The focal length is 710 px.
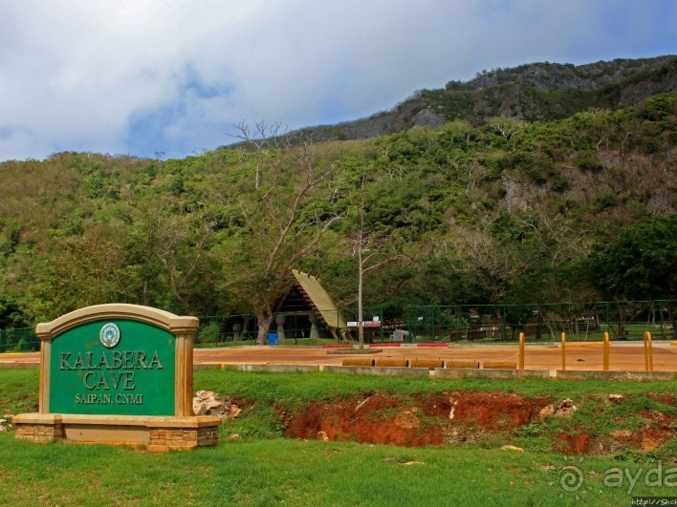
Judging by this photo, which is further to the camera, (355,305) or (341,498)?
(355,305)

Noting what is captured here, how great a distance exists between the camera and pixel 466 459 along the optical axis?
33.5ft

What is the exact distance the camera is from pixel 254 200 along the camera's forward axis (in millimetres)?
79238

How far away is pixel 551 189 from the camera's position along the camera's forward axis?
244 ft

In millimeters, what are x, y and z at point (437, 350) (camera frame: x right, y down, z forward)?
(3989, 3932, 28456)

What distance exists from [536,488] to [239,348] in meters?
28.1

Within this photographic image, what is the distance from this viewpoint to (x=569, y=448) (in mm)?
11925

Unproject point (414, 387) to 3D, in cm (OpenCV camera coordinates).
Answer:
(160, 281, 1483)

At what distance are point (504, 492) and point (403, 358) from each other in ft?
51.0

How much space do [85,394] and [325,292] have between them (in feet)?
113

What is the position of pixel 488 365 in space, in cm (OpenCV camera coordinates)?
(350, 262, 1651)

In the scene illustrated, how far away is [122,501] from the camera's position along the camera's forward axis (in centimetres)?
837

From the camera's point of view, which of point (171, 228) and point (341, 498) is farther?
point (171, 228)

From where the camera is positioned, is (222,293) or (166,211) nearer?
(222,293)

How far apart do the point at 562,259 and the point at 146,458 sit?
1834 inches

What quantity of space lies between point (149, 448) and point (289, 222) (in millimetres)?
30040

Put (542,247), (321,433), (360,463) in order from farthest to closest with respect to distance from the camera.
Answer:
(542,247), (321,433), (360,463)

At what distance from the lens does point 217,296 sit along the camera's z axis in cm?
4681

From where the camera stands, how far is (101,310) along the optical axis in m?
12.4

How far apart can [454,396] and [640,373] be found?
3816mm

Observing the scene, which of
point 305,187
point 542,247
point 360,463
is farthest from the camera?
point 542,247

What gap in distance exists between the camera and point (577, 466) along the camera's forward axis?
9.75 metres

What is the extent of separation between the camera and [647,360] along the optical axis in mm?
17009
